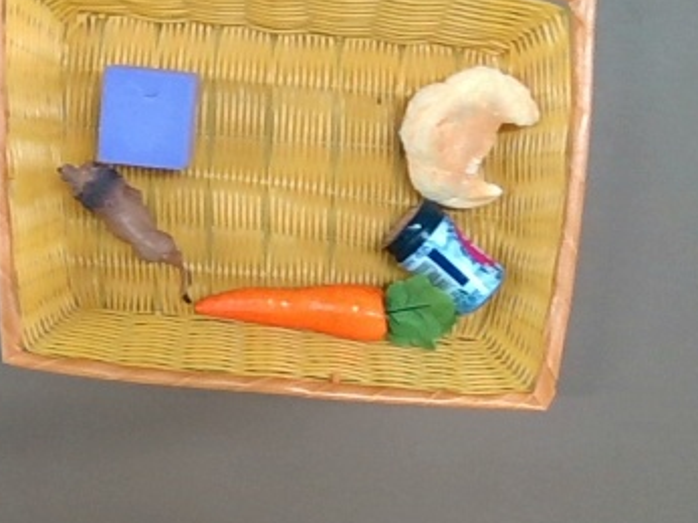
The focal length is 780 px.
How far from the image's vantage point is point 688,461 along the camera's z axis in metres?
0.634

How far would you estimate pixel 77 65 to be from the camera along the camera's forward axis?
21.90 inches

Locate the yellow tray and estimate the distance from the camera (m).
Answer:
[17,152], 0.515 m

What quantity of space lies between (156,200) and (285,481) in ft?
0.794

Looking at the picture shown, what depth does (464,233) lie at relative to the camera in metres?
0.597

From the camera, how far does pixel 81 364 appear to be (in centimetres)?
53.2

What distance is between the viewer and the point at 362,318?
0.575 meters

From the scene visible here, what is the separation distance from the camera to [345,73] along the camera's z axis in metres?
0.576

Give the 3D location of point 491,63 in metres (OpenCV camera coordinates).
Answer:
(0.100, -0.140, 0.582)

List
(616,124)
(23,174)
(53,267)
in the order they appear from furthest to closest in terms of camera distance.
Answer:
(616,124)
(53,267)
(23,174)

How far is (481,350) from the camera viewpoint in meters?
0.601

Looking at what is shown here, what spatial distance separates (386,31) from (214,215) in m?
0.179

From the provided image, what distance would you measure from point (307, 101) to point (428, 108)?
91 mm

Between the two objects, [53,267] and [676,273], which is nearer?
[53,267]

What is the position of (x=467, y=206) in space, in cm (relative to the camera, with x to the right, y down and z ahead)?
(8.3, -3.8, 57.9)

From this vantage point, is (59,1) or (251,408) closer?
(59,1)

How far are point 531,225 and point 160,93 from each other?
0.904 feet

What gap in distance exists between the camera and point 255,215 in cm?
58.5
